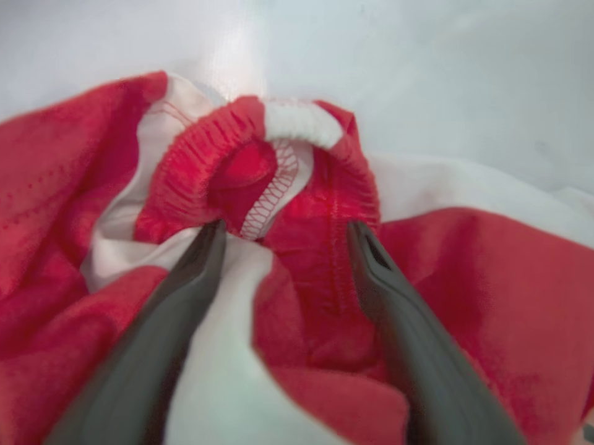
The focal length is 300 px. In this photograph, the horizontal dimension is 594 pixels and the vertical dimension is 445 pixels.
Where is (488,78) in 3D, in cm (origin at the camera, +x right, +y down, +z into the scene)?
(7.5, -5.6, 11.8)

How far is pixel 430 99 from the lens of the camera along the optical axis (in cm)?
12.2

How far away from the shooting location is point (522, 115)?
0.392ft

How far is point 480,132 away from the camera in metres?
0.123

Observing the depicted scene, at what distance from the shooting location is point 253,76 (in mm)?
110

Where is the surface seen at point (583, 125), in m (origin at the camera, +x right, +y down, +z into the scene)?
(0.111, -0.037, 0.117)

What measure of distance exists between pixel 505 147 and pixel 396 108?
4.7 cm

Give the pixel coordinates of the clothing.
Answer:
(315, 259)

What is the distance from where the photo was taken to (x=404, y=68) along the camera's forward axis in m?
0.118

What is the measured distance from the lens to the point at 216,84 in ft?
0.360

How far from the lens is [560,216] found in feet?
0.385

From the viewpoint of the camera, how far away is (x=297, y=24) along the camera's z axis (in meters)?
0.104

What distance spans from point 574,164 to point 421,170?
62mm

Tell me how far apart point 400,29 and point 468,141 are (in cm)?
5.1

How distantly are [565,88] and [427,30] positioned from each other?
57 mm
